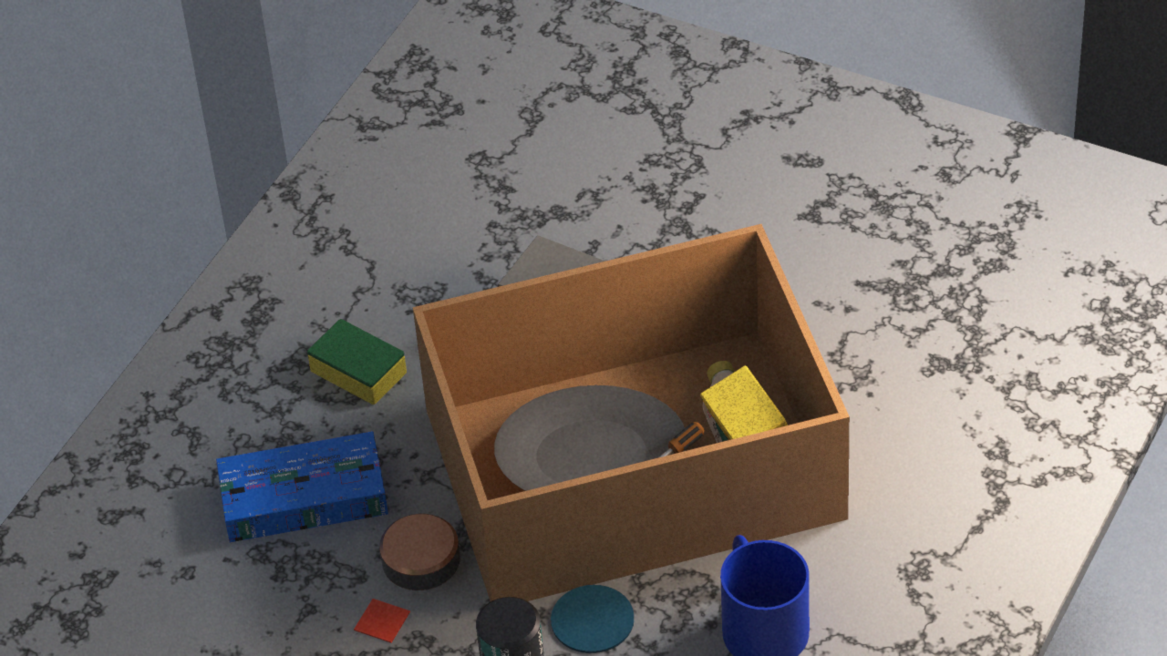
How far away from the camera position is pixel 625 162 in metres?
3.885

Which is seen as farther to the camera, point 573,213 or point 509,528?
point 573,213

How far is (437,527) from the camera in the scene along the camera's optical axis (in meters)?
3.468

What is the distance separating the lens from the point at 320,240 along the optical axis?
382.3cm

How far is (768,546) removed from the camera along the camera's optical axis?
11.003 ft

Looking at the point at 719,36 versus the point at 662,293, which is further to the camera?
the point at 719,36

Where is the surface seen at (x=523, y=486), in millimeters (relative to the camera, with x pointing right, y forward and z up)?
(-64, 3466, -171)

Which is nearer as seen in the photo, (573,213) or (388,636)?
(388,636)

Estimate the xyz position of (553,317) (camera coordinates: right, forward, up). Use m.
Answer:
(-0.033, 3.567, 0.012)

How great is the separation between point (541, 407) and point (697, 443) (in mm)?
179

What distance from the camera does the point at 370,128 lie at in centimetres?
395.0

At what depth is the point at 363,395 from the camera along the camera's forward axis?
363.8 cm

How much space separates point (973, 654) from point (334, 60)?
1.558 meters

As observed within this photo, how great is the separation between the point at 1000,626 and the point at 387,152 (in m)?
1.014

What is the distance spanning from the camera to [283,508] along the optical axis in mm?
3493

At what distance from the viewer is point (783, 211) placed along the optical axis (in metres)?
3.814

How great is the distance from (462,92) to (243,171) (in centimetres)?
65.3
